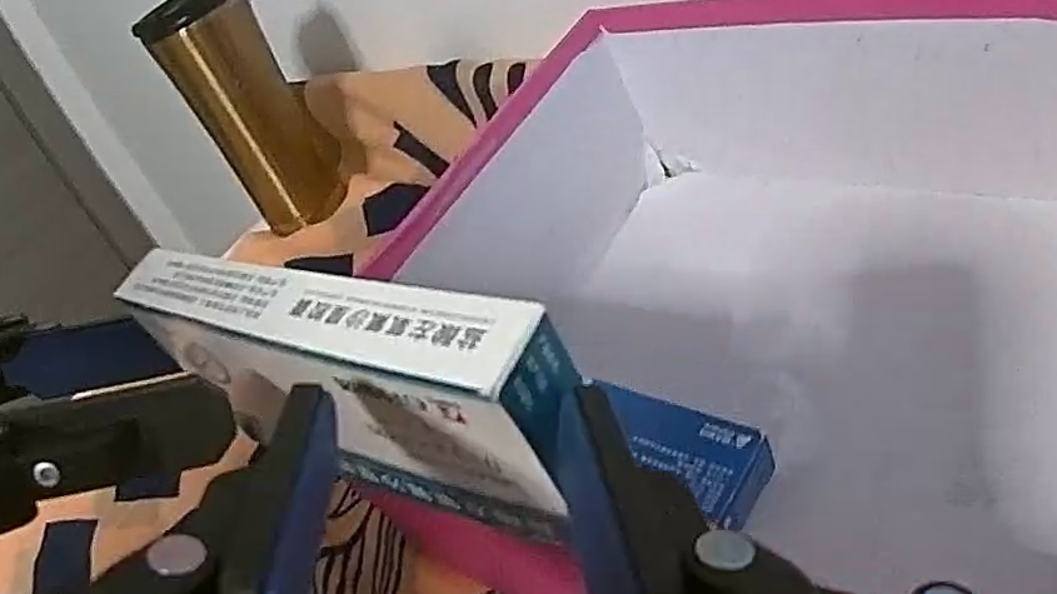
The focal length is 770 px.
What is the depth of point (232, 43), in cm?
50.2
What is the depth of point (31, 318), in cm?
134.8
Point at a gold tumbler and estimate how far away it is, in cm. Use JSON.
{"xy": [204, 36], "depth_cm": 48.9}
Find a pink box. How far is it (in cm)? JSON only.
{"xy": [968, 245], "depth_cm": 26.5}
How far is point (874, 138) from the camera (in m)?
0.299
